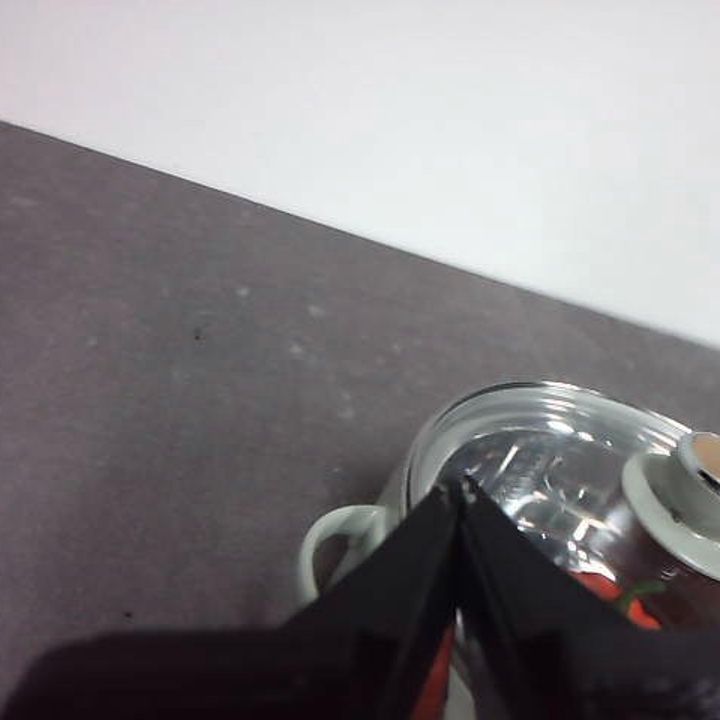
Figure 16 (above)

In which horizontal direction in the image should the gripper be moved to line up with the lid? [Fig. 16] right
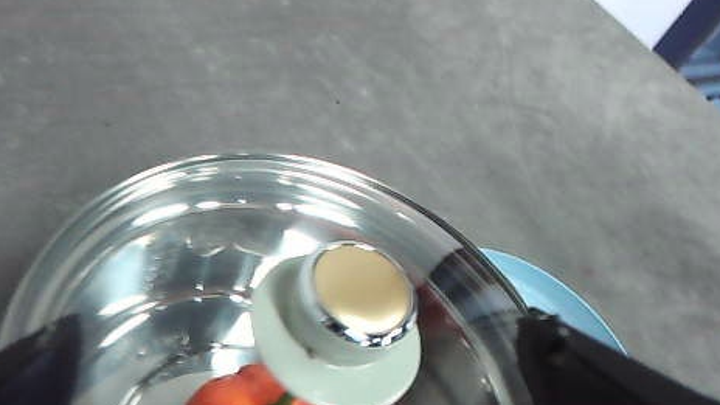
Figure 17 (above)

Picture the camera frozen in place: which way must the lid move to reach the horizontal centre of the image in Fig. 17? right
